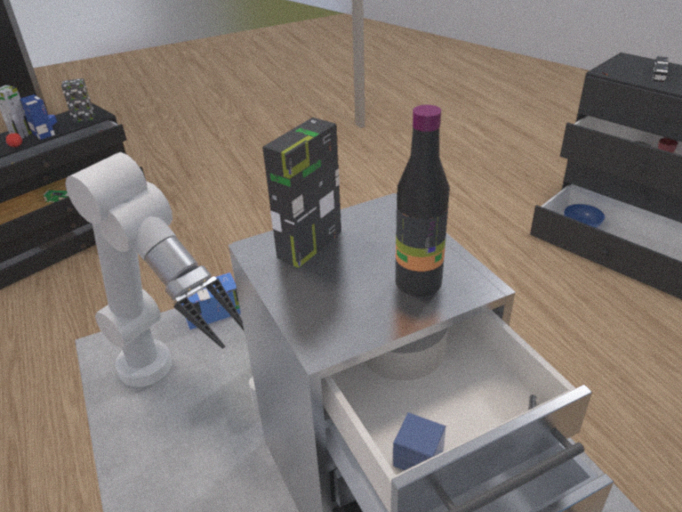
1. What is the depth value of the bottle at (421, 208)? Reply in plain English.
The bottle at (421, 208) has a depth from the camera of 66.8 cm.
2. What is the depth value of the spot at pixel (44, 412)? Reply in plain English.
The spot at pixel (44, 412) has a depth from the camera of 199.8 cm.
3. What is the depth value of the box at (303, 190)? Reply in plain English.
The box at (303, 190) has a depth from the camera of 74.9 cm.
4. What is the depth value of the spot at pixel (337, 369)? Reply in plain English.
The spot at pixel (337, 369) has a depth from the camera of 66.6 cm.
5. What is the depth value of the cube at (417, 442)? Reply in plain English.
The cube at (417, 442) has a depth from the camera of 62.3 cm.
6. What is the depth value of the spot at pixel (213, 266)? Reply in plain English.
The spot at pixel (213, 266) has a depth from the camera of 260.3 cm.
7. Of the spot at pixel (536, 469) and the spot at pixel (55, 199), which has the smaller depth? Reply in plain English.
The spot at pixel (536, 469) and the spot at pixel (55, 199) differ in depth, and the closer of them is the spot at pixel (536, 469).
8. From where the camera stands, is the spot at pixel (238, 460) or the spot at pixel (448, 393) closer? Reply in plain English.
The nearer to the camera, of the spot at pixel (238, 460) and the spot at pixel (448, 393), is the spot at pixel (448, 393).
